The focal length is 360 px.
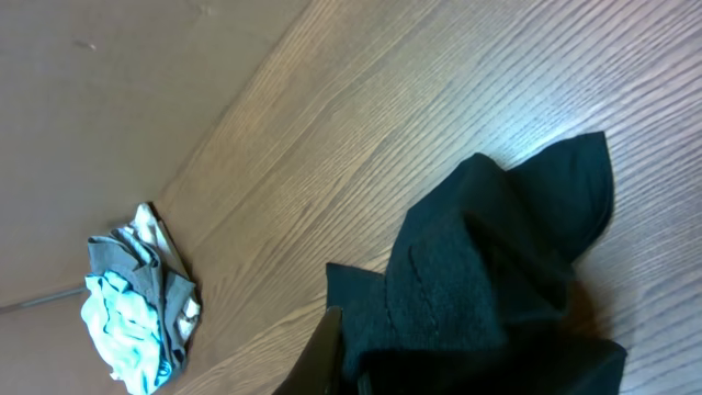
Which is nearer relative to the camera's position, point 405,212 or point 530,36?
point 530,36

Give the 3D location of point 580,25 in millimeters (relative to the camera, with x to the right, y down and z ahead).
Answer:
(232, -169, 351)

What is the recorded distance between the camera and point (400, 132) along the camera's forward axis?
1.501ft

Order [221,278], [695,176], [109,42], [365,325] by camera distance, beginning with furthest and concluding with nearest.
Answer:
[221,278], [109,42], [695,176], [365,325]

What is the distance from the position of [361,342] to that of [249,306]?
58.8 centimetres

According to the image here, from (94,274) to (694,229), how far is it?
92.9 centimetres

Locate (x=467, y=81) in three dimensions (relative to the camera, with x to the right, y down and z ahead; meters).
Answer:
(0.139, -0.132, 0.412)

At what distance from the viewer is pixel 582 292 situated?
13.65 inches

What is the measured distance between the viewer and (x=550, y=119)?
365 millimetres

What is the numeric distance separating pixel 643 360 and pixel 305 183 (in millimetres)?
436

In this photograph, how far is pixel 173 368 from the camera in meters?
0.68

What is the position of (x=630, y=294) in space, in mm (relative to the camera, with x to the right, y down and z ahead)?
(262, 92, 326)

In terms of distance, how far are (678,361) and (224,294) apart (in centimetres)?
61.6

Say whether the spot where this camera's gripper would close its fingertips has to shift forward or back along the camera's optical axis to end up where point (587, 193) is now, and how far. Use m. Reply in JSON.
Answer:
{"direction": "forward", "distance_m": 0.248}

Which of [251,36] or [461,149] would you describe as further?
[251,36]

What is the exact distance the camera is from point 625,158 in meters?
0.33

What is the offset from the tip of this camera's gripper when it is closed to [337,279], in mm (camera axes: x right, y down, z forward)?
(-15, 83, 409)

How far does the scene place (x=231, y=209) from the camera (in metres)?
0.64

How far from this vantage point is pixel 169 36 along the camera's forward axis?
18.55 inches

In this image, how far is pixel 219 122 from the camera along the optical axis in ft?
2.16

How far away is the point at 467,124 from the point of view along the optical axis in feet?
1.35

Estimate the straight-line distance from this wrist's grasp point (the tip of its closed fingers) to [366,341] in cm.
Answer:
2.5

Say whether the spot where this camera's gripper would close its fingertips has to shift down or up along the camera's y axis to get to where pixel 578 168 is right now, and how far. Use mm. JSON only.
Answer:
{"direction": "up", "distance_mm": 62}

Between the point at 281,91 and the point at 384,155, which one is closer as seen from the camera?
the point at 384,155

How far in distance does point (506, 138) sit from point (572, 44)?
4.31 inches

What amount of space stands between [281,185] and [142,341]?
417 millimetres

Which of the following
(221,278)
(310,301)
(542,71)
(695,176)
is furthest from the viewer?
(221,278)
